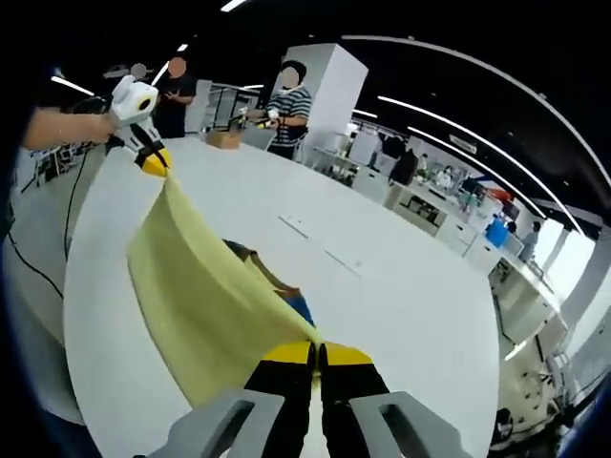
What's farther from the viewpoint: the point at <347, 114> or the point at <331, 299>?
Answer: point at <347, 114>
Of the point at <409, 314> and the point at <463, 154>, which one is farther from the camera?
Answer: point at <463, 154>
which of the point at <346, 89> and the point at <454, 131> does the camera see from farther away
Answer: point at <454, 131>
